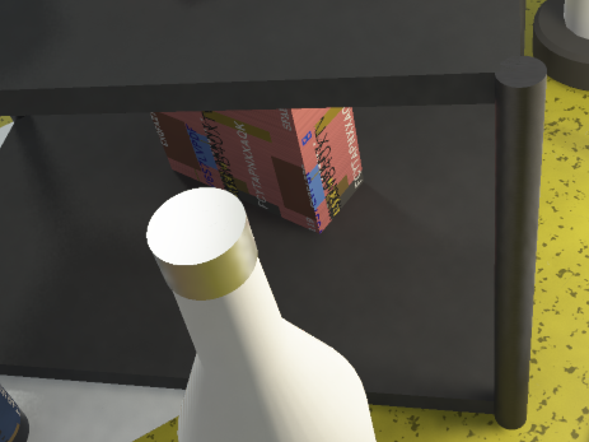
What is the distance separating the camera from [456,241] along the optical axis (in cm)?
58.5

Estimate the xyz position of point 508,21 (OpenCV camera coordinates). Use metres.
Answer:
(0.086, -0.080, 0.336)

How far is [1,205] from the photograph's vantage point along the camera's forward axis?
692mm

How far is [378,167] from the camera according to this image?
64.5 cm

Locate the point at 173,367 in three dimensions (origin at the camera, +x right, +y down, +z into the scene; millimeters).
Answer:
(-81, 98, 555)

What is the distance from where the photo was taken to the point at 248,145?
582 millimetres

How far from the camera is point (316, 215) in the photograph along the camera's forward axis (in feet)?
1.951

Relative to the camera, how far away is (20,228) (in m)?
0.669

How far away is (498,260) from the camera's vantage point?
0.393m

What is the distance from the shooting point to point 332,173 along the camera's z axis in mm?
593

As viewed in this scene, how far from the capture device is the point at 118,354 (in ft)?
1.868
